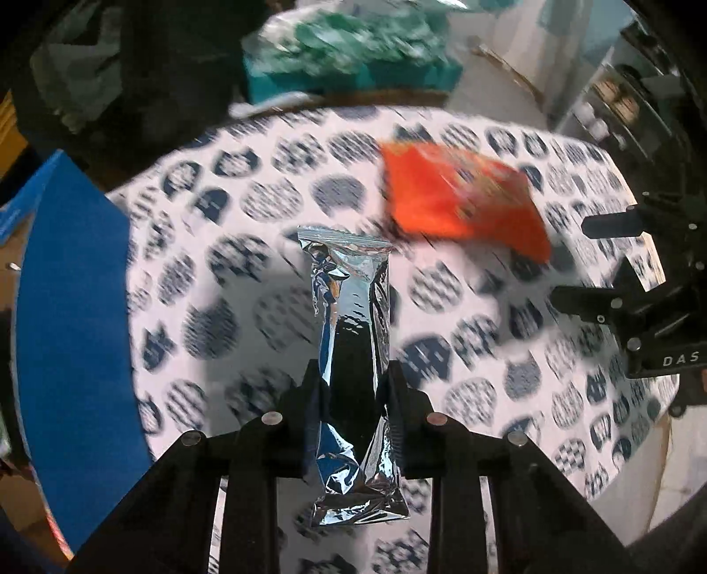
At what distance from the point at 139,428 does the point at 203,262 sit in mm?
132

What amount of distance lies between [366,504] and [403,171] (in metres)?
0.19

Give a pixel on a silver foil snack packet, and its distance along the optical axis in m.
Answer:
(351, 335), 0.111 m

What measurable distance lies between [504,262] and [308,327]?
0.16 metres

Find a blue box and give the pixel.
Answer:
[71, 318]

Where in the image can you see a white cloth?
[247, 230]

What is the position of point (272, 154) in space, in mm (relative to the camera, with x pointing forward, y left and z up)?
(189, 63, 115)

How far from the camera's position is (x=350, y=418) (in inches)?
3.98

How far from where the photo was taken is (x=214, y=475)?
0.202 feet

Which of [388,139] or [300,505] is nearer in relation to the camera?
[300,505]

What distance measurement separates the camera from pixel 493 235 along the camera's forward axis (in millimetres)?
184

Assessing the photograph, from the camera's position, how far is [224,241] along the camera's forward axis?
0.16 metres

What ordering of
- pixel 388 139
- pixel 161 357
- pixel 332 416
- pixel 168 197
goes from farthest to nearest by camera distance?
pixel 388 139 > pixel 168 197 > pixel 161 357 > pixel 332 416

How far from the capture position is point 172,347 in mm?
145

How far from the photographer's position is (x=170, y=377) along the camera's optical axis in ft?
0.46

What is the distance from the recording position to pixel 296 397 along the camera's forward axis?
9.0cm

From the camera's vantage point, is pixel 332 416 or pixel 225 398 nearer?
pixel 332 416

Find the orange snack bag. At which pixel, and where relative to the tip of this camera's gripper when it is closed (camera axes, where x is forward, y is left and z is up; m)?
(451, 198), offset (0.030, -0.065, 0.100)

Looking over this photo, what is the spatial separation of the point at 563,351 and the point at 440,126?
0.23 metres

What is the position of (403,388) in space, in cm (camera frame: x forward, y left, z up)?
(9.6, -1.9, -3.4)

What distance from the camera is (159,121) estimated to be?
1.042 ft
